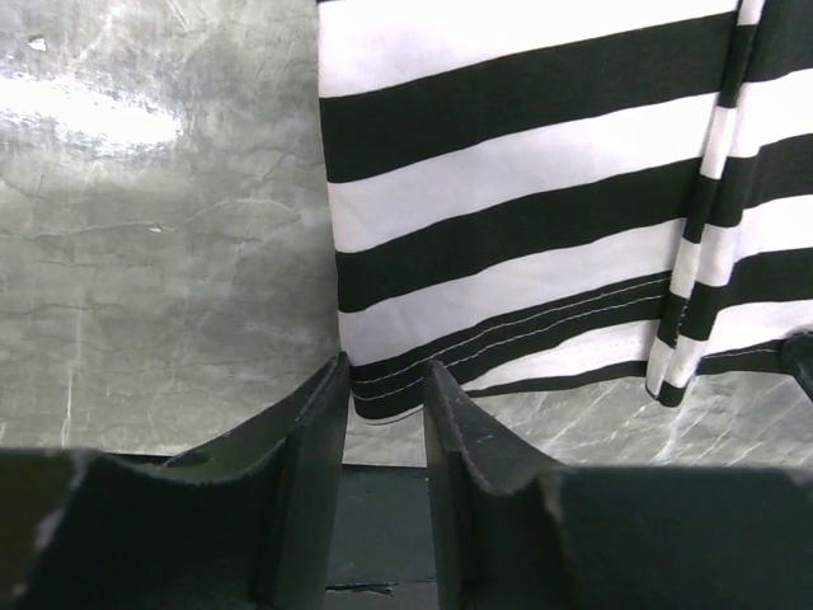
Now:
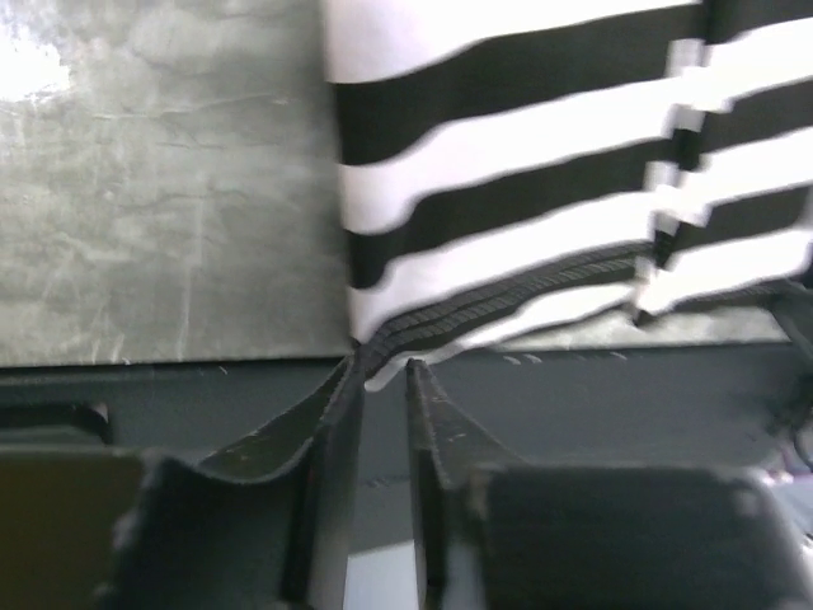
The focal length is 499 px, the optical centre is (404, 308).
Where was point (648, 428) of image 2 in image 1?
hidden
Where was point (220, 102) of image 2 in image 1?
[94, 228]
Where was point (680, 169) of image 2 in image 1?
moved
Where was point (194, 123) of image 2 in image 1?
[70, 245]
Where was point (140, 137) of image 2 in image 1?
[17, 254]
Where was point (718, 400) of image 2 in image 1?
hidden
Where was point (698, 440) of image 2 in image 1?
hidden
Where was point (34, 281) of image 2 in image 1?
out of view
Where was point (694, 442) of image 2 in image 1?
hidden
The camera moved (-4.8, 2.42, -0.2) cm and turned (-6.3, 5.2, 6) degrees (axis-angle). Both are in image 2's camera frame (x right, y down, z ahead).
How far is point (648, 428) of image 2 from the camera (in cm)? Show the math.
Same point in image 1: hidden, so can't triangulate
Estimated depth: about 29.1 cm
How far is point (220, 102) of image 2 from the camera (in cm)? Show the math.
Same point in image 1: (94, 228)
Lens distortion: small
With the camera's turn undone = (94, 228) rotated by (6.3, -5.2, -6) degrees = (9, 202)
Disparity in x = 9 - 220 = -211 px
Pixels from centre = 9 - 404 = -395 px
Depth = (focal length * move right - pixels from centre * move ahead) / disparity = (499 * (-4.8) - (-395) * (-0.2)) / (-211) = (-2395.2 - 79) / (-211) = -2474.2 / (-211) = 11.7 cm
